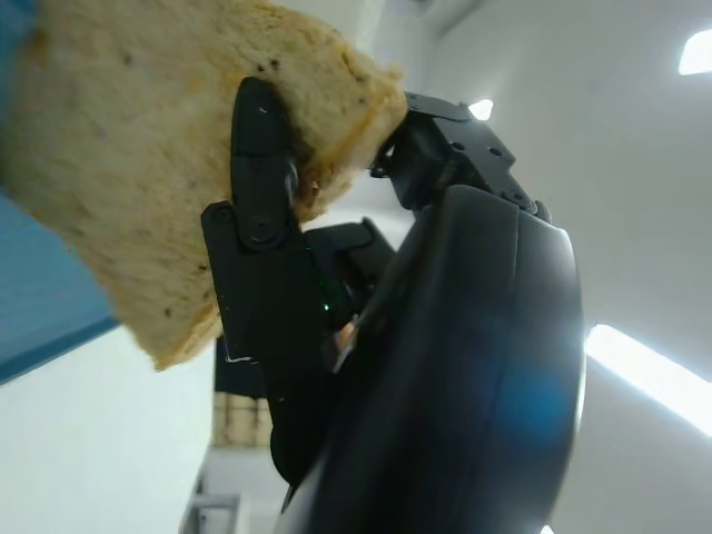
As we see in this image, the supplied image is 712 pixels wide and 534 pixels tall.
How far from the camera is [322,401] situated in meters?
0.07

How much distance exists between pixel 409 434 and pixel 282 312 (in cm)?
3.6

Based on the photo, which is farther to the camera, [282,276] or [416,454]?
[282,276]

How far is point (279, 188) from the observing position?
0.265 ft

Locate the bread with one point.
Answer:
[122, 177]

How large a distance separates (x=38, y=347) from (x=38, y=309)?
23mm

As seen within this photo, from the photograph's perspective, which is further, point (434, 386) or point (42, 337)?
point (42, 337)

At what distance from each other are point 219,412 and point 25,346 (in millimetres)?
3737

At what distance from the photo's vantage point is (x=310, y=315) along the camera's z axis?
0.07 metres

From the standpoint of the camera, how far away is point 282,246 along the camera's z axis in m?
0.08

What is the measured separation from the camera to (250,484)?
3.46 metres

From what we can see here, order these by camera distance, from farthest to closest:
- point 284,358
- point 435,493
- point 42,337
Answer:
point 42,337, point 284,358, point 435,493

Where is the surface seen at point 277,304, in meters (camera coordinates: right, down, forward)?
(-0.015, 0.009, 0.074)

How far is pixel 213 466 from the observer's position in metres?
3.52

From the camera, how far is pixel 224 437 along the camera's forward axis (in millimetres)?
3561

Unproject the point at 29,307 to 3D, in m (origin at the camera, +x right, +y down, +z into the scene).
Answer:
(-0.177, 0.026, 0.185)

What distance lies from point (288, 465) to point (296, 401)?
0.01 metres

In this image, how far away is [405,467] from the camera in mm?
51
